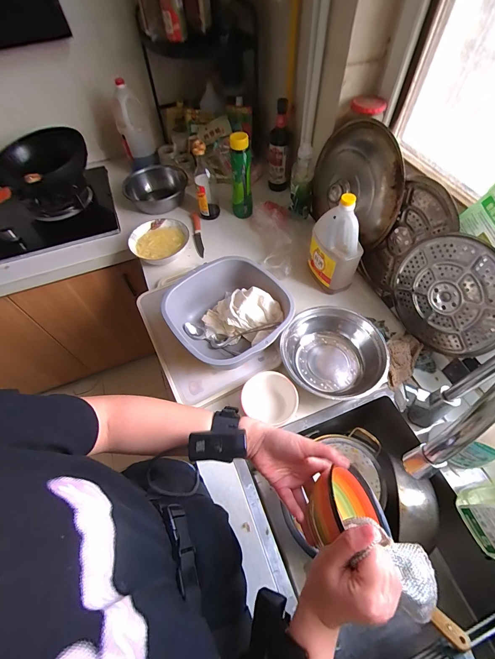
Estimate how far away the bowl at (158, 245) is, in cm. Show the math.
Endpoints: (127, 241), (188, 241)
Physical span ≈ 17.7 cm
Span in pixels = 188 - 127 = 61 px
Focal length ≈ 300 px
Distance = focal length × physical span / span in pixels = 300 × 17.7 / 61 = 87.0 cm
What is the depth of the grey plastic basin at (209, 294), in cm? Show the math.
Endpoints: (182, 345), (272, 275)
Physical span ≈ 26.6 cm
Span in pixels = √((272 - 182)² + (345 - 275)²) = 114 px
Distance = focal length × physical span / span in pixels = 300 × 26.6 / 114 = 70.0 cm
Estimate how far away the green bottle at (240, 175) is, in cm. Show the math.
Endpoints: (239, 131), (243, 218)
Physical span ≈ 26.9 cm
Span in pixels = √((243 - 239)² + (218 - 131)²) = 87 px
Distance = focal length × physical span / span in pixels = 300 × 26.9 / 87 = 92.8 cm
